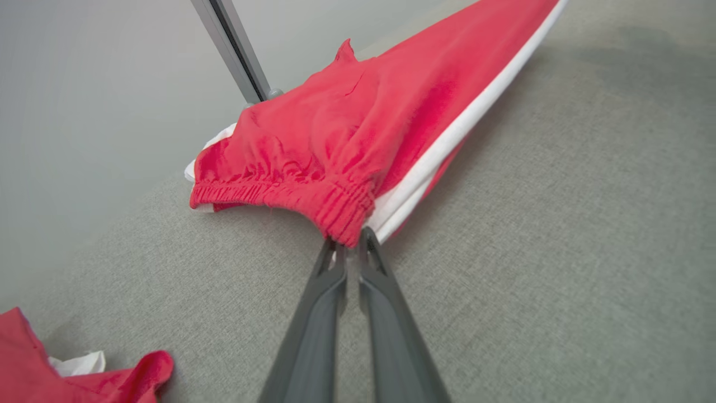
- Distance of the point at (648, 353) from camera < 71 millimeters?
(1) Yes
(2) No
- (2)
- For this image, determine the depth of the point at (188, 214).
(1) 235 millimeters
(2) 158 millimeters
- (1)
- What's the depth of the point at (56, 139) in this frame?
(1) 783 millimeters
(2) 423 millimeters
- (2)
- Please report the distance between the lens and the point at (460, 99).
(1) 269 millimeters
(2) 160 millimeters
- (2)
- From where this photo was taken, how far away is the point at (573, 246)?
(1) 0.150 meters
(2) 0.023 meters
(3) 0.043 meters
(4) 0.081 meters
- (1)
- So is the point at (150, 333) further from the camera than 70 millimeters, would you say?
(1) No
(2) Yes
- (2)
